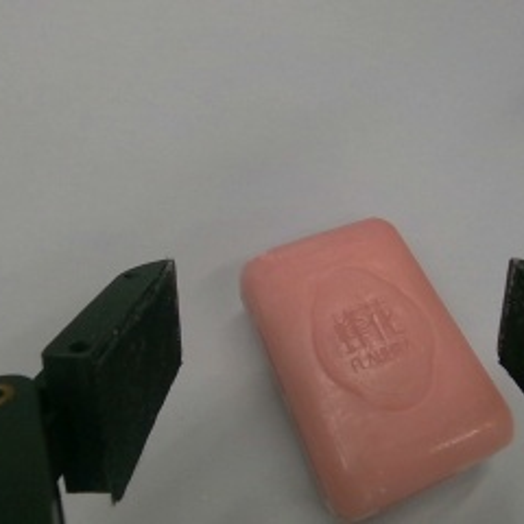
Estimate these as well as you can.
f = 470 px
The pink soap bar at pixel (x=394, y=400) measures 51mm across.
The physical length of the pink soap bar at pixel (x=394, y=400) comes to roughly 75mm.
